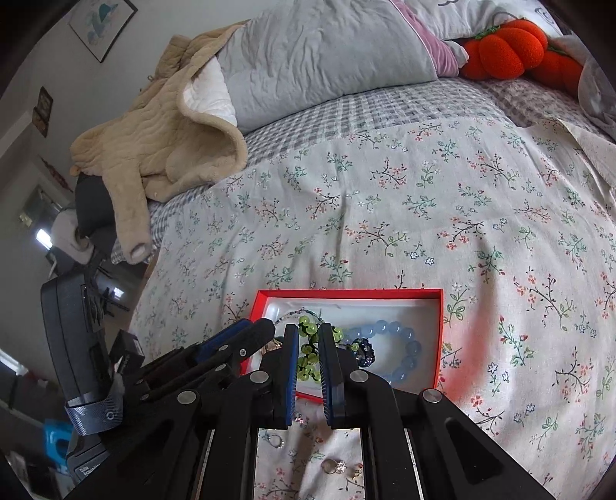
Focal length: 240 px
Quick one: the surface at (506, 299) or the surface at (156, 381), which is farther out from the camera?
The surface at (506, 299).
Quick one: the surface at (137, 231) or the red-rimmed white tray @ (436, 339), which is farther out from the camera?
The surface at (137, 231).
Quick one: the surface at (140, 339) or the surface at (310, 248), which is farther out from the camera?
The surface at (140, 339).
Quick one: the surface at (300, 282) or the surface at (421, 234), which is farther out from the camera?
The surface at (300, 282).
